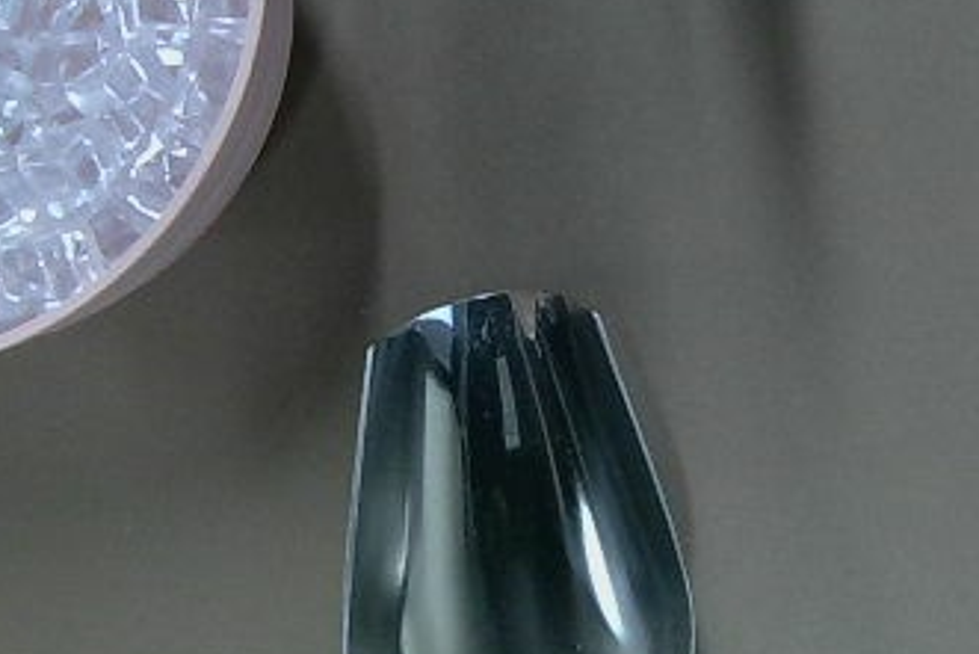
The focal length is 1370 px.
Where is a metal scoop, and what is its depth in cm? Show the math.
Pixel: (519, 608)
Opposite edges: (347, 634), (693, 634)
Apparent size = 693 − 347 = 346 px
Physical size ≈ 9.6 cm
Depth = focal length × physical size ÷ apparent size = 1370 × 9.6 ÷ 346 = 38.0 cm
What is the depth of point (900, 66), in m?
0.411
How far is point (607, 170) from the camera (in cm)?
41.8
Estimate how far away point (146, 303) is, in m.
0.430
